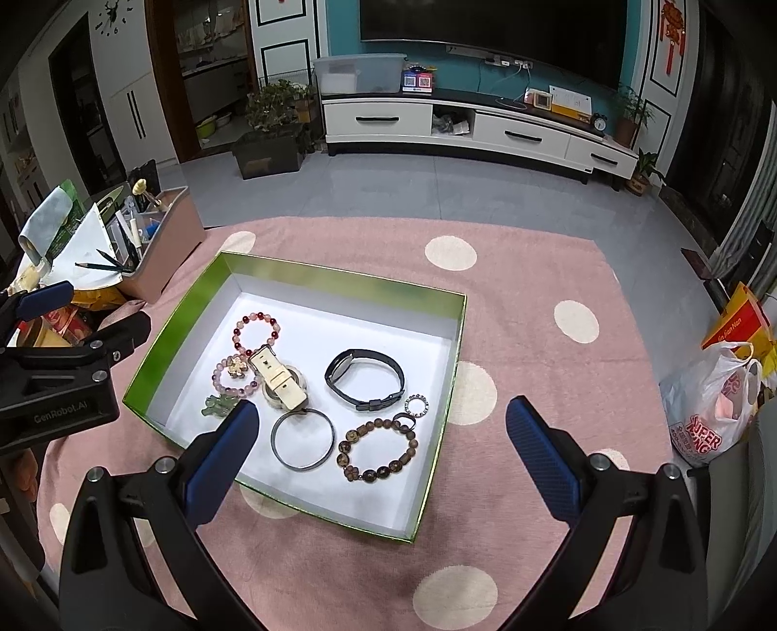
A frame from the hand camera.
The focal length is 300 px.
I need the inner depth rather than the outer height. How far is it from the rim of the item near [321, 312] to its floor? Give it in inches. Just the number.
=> 3
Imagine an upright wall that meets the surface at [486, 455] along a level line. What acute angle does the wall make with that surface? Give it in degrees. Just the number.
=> 90
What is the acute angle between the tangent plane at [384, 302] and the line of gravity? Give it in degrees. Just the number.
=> 3
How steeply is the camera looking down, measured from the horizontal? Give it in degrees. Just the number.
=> 53
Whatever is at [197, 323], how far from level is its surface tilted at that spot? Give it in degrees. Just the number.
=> 88
